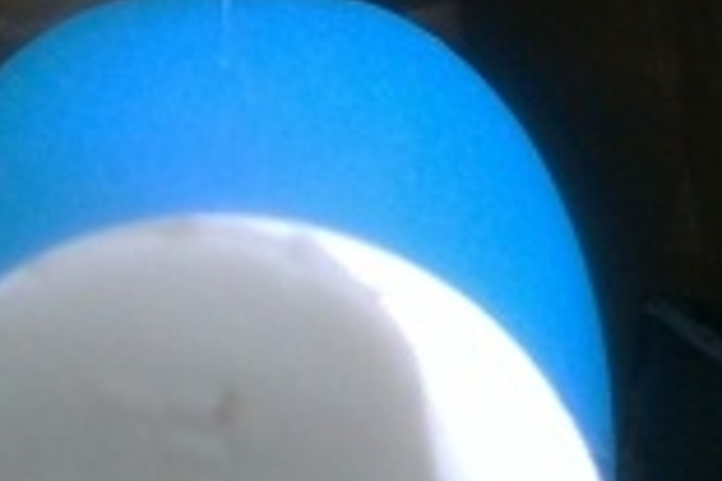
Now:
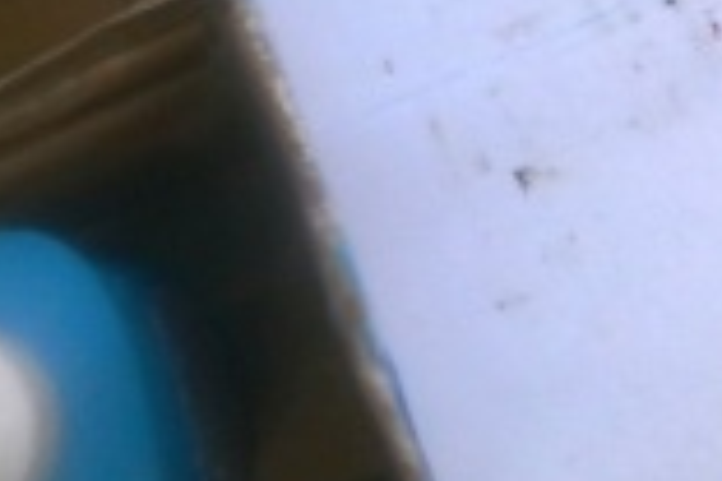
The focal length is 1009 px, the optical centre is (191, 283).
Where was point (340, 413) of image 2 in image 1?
hidden
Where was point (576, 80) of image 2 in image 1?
out of view
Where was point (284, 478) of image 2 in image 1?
hidden
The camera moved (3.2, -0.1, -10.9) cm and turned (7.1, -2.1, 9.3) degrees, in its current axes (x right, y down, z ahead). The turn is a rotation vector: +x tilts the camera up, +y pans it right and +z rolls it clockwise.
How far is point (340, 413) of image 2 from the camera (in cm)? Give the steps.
In image 1: hidden, so can't triangulate
Estimated depth ≈ 32.6 cm
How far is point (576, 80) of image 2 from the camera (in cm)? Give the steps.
In image 1: out of view, so can't triangulate
Estimated depth ≈ 33.0 cm
